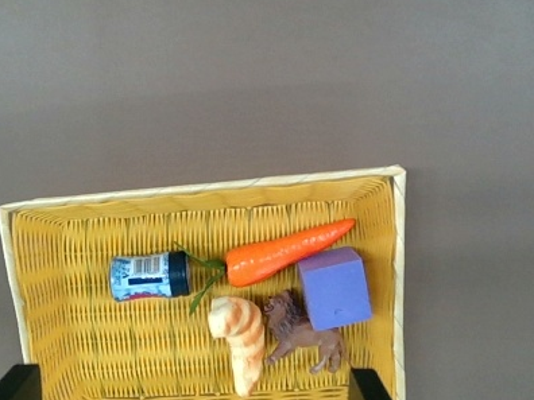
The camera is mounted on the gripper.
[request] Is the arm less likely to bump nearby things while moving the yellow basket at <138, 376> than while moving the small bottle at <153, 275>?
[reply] no
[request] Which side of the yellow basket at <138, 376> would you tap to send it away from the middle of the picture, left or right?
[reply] right
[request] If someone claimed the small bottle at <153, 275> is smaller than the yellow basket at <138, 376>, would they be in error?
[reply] no
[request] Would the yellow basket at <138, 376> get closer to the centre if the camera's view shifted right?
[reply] no
